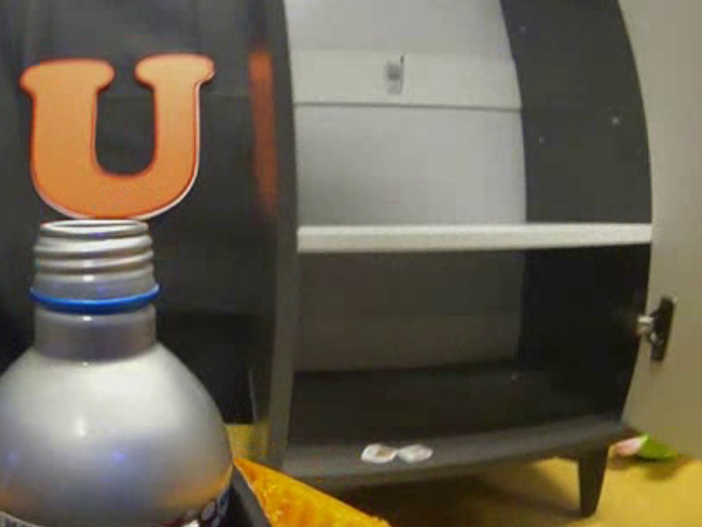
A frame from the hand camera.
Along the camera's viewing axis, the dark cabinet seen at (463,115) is 0.699 m out.
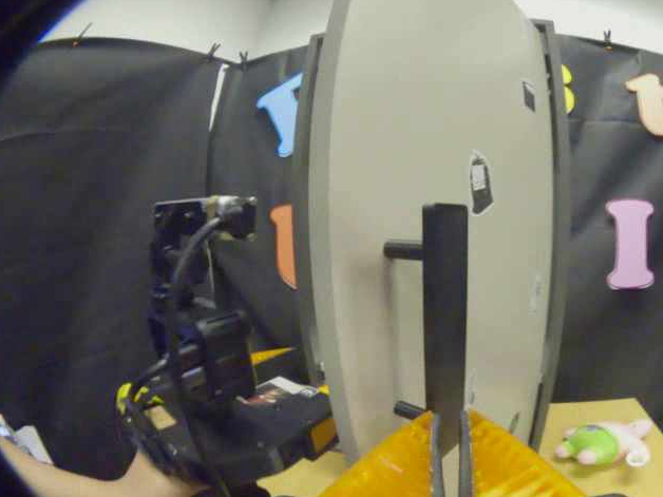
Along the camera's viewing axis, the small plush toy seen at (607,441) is 0.347 m out.
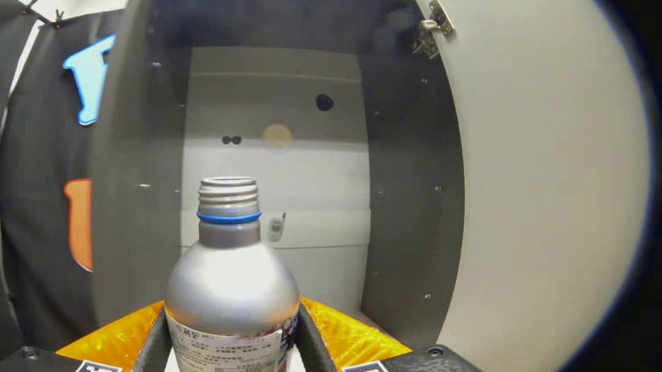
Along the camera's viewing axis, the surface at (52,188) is 0.470 m out.
